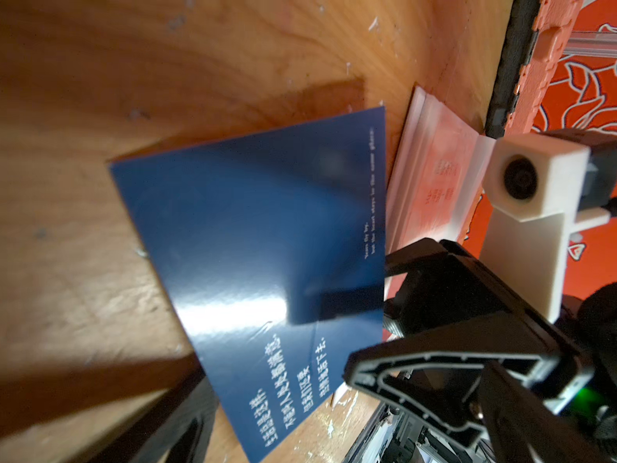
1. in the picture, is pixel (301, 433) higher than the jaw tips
no
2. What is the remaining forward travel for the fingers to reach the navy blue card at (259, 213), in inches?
0.5
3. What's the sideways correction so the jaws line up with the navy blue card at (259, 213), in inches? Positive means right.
-1.1
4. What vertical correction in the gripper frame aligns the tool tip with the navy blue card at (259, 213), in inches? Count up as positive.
2.1
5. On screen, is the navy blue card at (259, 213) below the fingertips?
no
